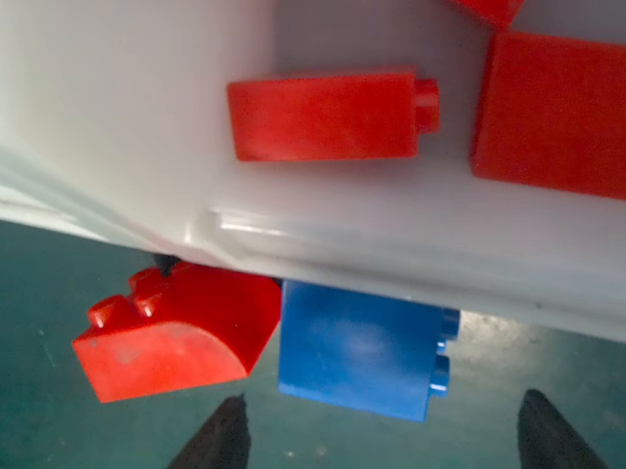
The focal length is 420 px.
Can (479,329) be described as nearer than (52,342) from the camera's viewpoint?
Yes

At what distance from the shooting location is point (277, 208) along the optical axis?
84mm

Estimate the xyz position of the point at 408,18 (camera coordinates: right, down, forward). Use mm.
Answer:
(25, -53, 101)

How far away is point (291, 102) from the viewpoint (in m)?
0.083

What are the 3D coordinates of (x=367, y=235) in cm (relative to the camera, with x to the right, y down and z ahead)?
(1.2, 0.0, 8.4)

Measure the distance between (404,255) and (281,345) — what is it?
0.148 feet

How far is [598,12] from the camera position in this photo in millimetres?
88

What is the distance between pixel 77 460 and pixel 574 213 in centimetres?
21.1

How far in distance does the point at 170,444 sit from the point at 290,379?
0.301 feet

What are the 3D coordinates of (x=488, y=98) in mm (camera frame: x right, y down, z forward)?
(40, -29, 87)

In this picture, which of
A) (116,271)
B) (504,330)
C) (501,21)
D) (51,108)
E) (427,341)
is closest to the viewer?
(51,108)

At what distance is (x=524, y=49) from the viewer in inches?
3.18

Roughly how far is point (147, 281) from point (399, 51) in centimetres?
9.2

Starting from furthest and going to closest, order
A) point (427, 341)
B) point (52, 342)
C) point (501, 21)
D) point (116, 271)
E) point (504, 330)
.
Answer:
1. point (52, 342)
2. point (116, 271)
3. point (504, 330)
4. point (427, 341)
5. point (501, 21)

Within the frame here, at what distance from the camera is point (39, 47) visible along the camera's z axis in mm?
52

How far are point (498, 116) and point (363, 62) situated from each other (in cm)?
4.0

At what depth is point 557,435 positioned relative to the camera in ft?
0.252

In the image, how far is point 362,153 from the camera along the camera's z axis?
0.083m

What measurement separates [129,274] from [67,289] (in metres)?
0.026

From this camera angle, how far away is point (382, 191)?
8.7 centimetres

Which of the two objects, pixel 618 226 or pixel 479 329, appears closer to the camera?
pixel 618 226

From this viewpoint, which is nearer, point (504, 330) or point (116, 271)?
point (504, 330)

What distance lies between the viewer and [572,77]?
8.0 cm
